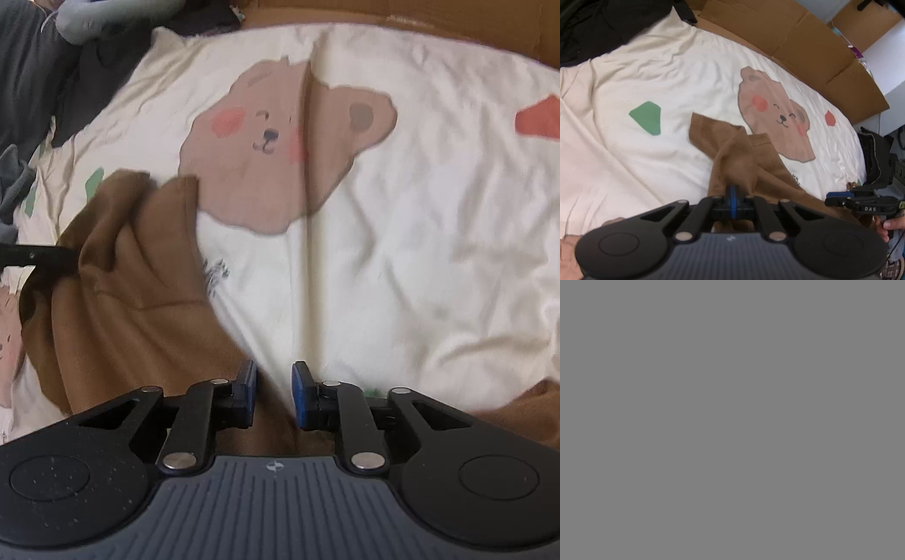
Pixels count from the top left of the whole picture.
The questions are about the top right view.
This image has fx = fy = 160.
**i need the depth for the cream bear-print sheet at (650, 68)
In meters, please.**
0.224 meters

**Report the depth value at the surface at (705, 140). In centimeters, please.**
21.0 centimeters

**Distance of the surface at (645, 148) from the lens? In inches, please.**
7.2 inches

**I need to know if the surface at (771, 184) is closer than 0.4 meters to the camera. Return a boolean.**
True

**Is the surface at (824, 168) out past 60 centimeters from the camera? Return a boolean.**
False

